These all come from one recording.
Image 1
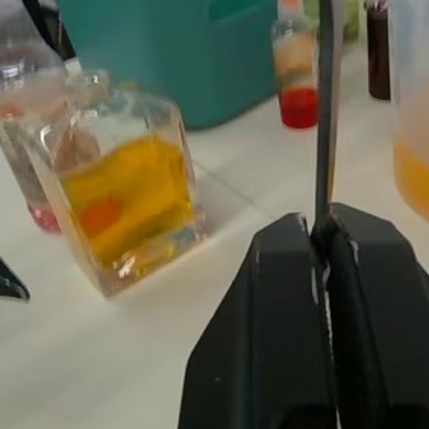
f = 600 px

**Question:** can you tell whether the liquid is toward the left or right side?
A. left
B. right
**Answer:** A

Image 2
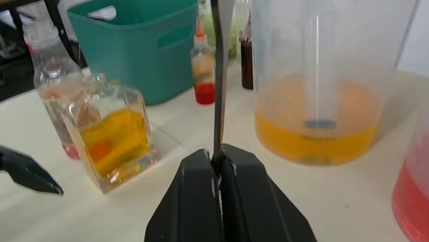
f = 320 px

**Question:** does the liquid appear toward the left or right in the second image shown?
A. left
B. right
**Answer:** A

